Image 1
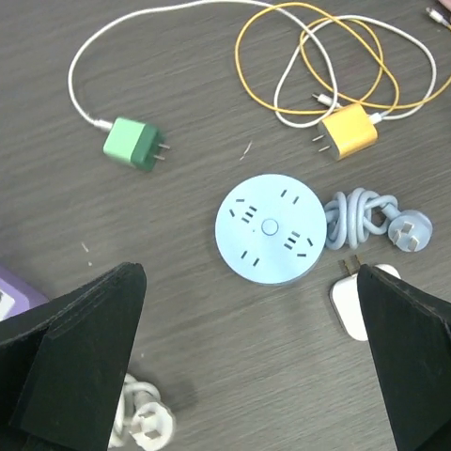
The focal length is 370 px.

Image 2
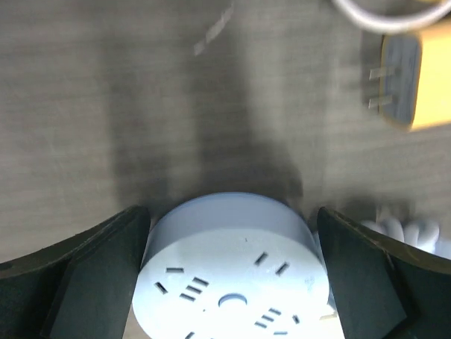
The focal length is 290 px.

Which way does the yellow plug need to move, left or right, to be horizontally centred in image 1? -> left
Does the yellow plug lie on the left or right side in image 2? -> right
